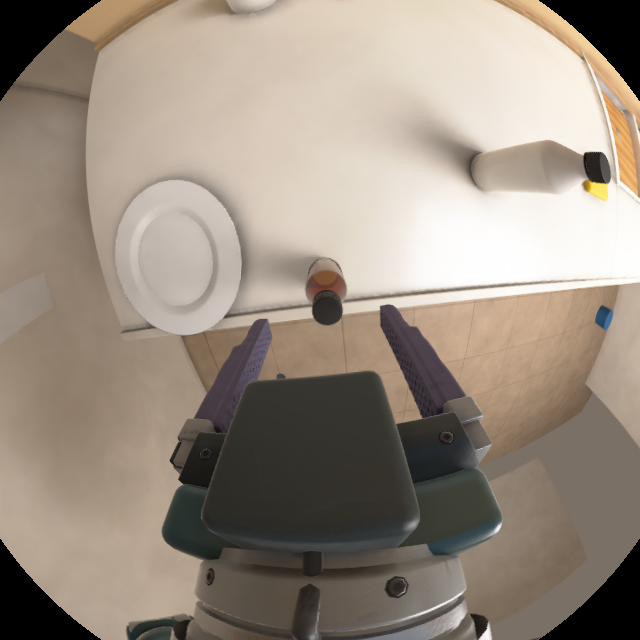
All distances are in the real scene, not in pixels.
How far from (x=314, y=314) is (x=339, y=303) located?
0.02 metres

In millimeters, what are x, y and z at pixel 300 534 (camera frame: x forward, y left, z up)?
(21, 2, -27)

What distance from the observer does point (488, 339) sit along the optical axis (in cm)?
142.5

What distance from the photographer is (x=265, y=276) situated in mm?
337

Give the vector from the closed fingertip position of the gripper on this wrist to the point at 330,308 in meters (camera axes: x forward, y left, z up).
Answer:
(0.037, -0.006, 0.012)

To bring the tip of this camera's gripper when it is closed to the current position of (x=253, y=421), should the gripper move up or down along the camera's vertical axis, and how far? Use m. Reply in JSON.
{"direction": "down", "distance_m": 0.017}

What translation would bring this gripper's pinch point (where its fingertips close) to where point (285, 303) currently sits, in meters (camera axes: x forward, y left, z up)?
(0.187, 0.056, 0.027)

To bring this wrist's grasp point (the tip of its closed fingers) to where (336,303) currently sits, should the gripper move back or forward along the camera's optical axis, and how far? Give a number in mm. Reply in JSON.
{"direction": "forward", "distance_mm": 35}

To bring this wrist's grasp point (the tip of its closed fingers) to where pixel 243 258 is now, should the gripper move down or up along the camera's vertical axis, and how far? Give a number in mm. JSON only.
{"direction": "up", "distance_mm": 92}

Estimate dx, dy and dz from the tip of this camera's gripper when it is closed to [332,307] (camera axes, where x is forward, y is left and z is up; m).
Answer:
(0.037, -0.008, 0.013)

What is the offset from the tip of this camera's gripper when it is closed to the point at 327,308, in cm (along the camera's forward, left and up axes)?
(3.7, -0.3, 1.2)

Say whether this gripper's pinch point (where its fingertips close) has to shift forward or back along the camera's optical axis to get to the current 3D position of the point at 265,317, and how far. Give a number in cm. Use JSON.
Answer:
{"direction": "forward", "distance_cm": 18.6}

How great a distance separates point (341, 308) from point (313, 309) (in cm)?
2.5

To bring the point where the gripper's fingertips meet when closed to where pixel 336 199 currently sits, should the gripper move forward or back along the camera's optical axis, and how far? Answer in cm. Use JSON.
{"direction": "forward", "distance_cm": 12.1}

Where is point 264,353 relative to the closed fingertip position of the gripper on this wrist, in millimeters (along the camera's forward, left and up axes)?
(-20, 40, -20)

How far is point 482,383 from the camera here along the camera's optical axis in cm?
161.4

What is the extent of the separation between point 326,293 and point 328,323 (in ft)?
0.09

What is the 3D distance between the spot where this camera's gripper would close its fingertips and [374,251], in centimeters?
19.6

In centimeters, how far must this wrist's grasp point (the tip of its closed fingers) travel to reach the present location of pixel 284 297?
19.5

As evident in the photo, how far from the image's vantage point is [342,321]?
1.37 metres
